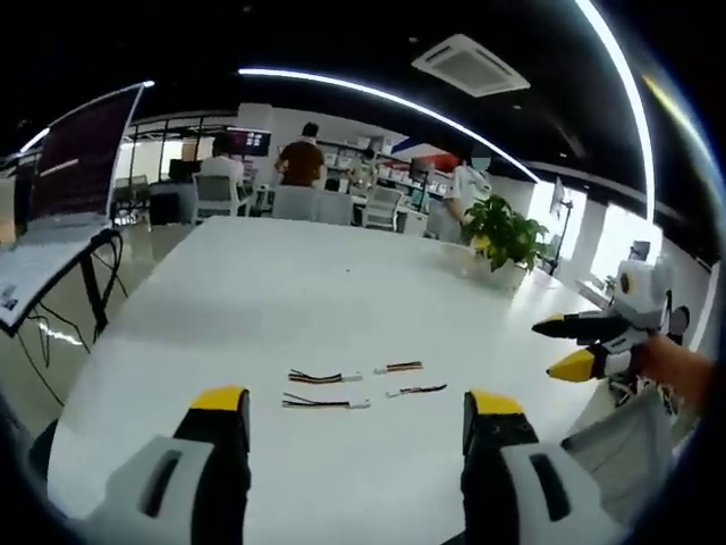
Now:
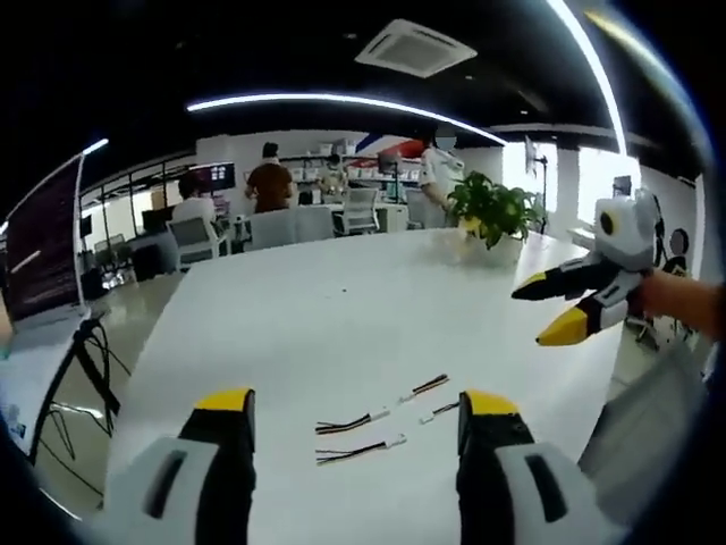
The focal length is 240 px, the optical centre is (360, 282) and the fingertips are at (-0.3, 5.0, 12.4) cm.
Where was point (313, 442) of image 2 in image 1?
[283, 385]
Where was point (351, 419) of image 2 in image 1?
[323, 375]
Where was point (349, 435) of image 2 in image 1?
[318, 388]
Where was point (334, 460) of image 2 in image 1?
[298, 406]
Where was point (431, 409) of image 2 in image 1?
[399, 387]
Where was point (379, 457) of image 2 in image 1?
[342, 414]
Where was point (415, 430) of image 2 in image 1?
[381, 401]
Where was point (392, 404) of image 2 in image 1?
[366, 372]
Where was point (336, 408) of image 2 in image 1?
[312, 362]
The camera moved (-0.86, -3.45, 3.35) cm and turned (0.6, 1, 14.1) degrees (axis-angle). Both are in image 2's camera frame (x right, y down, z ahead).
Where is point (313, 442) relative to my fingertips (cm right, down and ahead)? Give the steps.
In image 1: (283, 385)
Lens distortion: too large to triangulate
Depth by eye ≈ 22.5 cm
Right of the camera ≈ -5.3 cm
Down from the camera ≈ 18.2 cm
From the fingertips = (right, down, depth) - fingertips = (-5.3, 18.2, 22.5) - (-0.3, 5.0, 12.4) = (-5.0, 13.2, 10.1) cm
Between the fingers? no
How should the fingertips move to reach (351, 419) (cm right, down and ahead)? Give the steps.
In image 1: (323, 375)
Lens distortion: too large to triangulate
Depth by eye ≈ 25.8 cm
Right of the camera ≈ -1.1 cm
Down from the camera ≈ 16.7 cm
From the fingertips = (right, down, depth) - fingertips = (-1.1, 16.7, 25.8) - (-0.3, 5.0, 12.4) = (-0.8, 11.7, 13.4) cm
Between the fingers? no
